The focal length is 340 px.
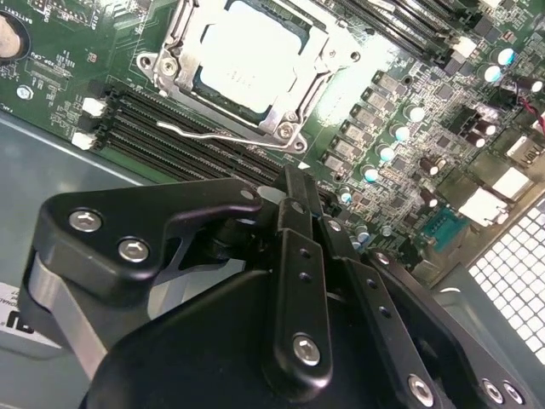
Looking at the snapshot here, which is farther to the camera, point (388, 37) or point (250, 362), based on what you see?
point (388, 37)

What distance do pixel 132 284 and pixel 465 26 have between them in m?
0.184

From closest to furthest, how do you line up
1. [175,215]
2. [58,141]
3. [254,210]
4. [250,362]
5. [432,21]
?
[250,362] < [175,215] < [254,210] < [432,21] < [58,141]

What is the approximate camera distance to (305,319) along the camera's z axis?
0.070 metres

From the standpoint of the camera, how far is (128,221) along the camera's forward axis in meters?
0.076

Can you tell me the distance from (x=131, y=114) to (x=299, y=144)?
97 millimetres

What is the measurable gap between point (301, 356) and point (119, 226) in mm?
47

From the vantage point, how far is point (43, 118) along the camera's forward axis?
0.192 m

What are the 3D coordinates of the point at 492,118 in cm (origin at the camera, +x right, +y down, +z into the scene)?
(12.8, -4.9, 19.3)

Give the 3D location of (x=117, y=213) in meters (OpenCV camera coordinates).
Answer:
(-0.035, 0.002, 0.077)

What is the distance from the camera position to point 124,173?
20.3 cm

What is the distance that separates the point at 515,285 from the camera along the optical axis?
0.554ft

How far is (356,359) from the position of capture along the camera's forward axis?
2.92 inches

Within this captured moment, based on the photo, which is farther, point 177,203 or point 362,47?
point 362,47

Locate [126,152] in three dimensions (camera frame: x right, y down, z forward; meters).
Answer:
(-0.086, -0.030, 0.199)

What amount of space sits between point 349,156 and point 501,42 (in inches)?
3.83

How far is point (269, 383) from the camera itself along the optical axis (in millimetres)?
61

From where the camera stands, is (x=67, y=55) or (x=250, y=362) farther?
(x=67, y=55)

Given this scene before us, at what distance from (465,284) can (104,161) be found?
22.6 centimetres

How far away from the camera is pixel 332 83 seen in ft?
0.604

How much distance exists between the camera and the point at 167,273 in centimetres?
9.4

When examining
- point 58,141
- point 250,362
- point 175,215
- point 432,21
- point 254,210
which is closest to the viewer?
point 250,362

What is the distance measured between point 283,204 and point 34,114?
0.165m
